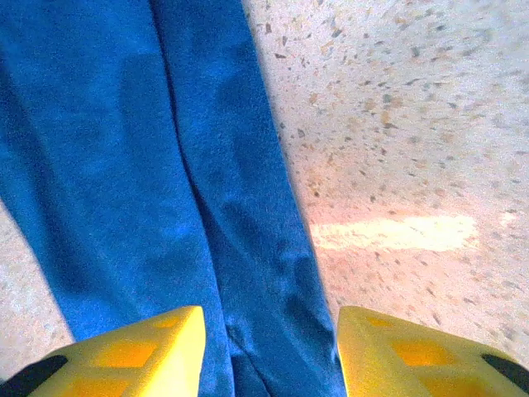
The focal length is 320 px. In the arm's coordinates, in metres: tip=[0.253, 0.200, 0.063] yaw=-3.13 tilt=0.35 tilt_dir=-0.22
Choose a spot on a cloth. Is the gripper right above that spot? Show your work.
Cloth: at (145, 190)
Where the gripper would land: (311, 236)
Offset right in the picture ≈ -0.078 m
Offset up in the picture ≈ 0.016 m
Picture right, in the arm's axes = (cos(yaw), sin(yaw)) = (cos(-3.13), sin(-3.13)) = (-1.000, -0.012)
Picture up, in the arm's axes = (-sin(yaw), cos(yaw)) = (0.012, -1.000)
Move = offset right × picture right + offset up × picture up = -0.078 × (-1.000, -0.012) + 0.016 × (0.012, -1.000) = (0.078, -0.015) m
Target = tip + move = (0.253, 0.200) + (0.078, -0.015) = (0.331, 0.185) m
Length of the move = √(0.078² + (-0.015)²) = 0.079 m
Lined up (within 0.02 m)? 0.079 ≥ 0.02, so no
